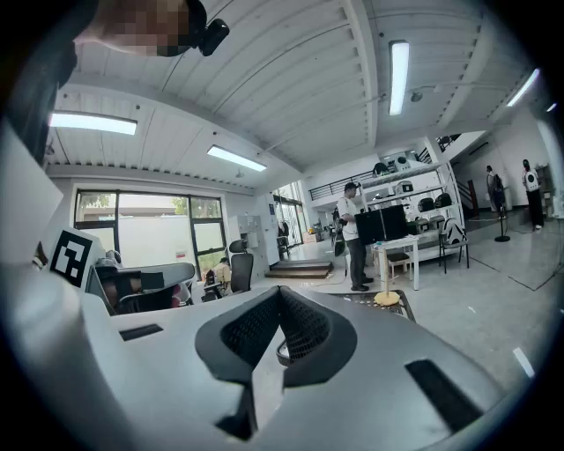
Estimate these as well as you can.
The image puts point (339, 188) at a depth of 5.67 m.
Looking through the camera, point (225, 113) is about 1.40 m away.
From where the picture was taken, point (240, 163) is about 2.12 m away.
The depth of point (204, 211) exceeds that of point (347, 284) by 1.08 m.
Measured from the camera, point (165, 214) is 2.45 m away.
